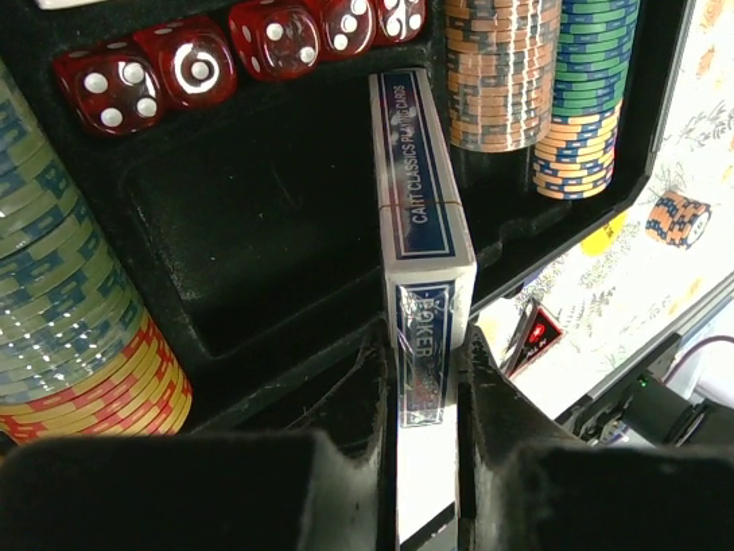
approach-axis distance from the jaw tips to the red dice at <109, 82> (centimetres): 2.0
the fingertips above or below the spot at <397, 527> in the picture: above
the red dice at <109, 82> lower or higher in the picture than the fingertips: higher
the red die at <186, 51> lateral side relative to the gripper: left
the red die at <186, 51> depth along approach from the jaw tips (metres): 0.032
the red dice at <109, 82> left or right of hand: left
